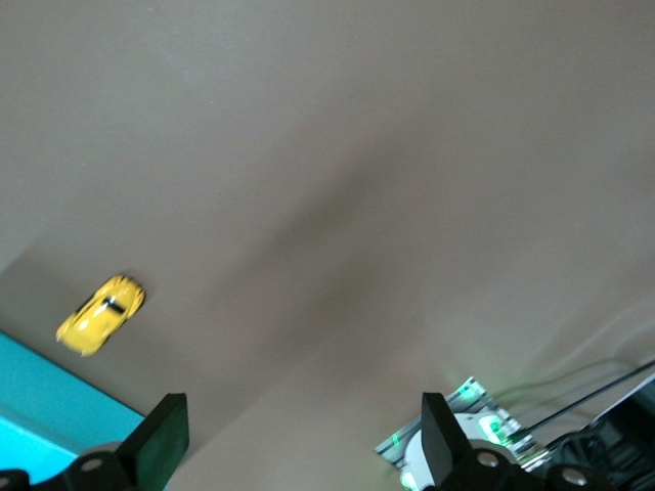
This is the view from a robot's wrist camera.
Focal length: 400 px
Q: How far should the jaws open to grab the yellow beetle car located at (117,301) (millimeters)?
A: Approximately 47 mm
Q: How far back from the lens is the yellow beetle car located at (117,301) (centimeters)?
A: Approximately 44.5 cm
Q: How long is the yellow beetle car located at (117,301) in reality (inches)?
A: Approximately 4.1 in
